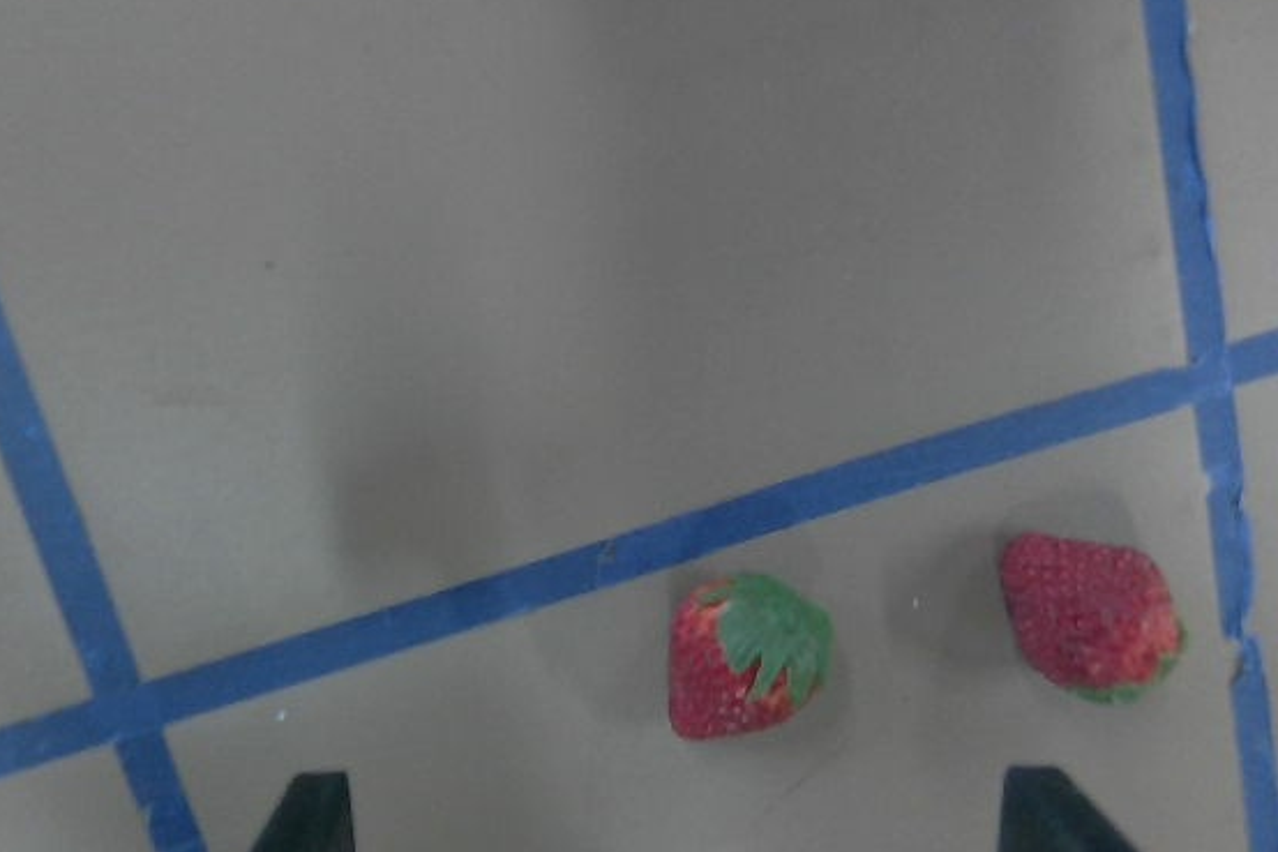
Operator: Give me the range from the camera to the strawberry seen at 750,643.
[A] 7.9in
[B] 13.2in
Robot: [A] 7.9in
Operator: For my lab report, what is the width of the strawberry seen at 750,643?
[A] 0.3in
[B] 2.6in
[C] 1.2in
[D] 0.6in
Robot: [C] 1.2in
